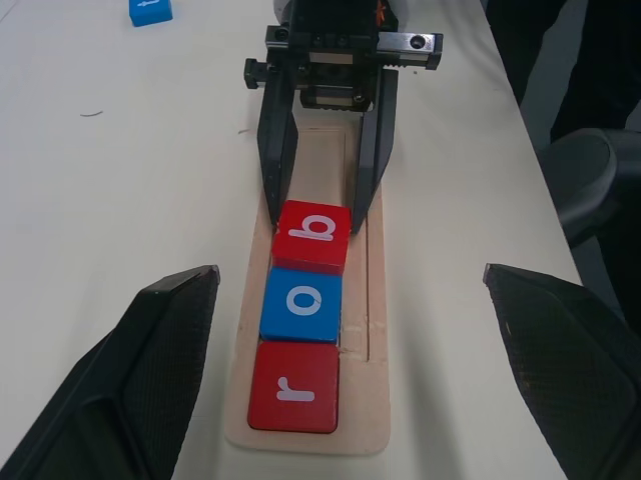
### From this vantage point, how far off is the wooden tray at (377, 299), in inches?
About 6.7 in

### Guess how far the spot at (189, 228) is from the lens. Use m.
About 0.196 m

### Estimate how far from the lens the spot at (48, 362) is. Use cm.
About 16.6 cm

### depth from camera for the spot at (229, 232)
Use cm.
About 19.3 cm

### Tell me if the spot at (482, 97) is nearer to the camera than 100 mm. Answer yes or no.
No

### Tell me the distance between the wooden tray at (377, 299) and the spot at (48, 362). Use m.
About 0.143 m

